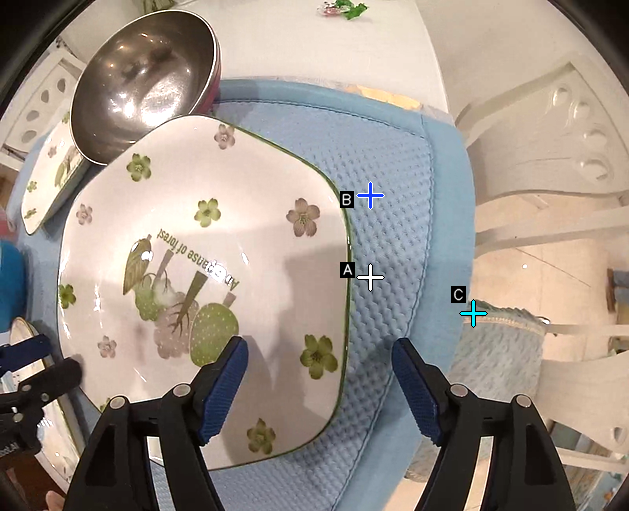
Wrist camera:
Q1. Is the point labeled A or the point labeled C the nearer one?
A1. The point labeled A

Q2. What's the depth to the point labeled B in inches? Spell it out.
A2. Six inches

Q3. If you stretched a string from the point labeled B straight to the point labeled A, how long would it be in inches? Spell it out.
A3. Two inches

